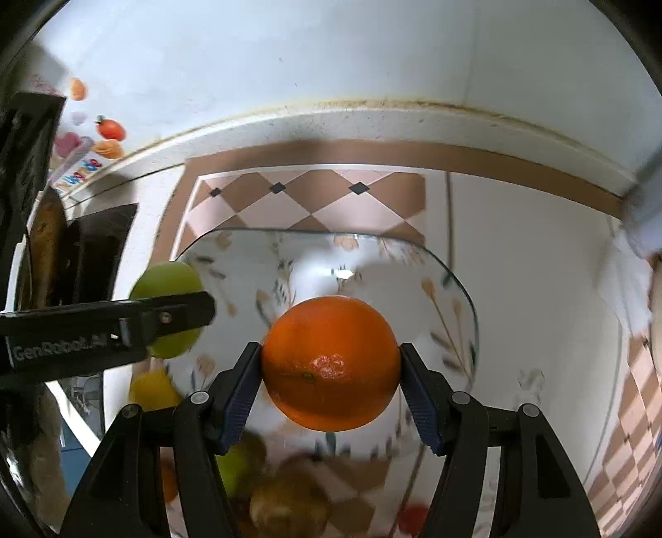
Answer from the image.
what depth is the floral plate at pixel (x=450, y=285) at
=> 0.166 meters
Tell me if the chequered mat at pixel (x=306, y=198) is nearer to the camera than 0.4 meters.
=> yes
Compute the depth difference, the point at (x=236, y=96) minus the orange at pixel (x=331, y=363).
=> 0.127 meters
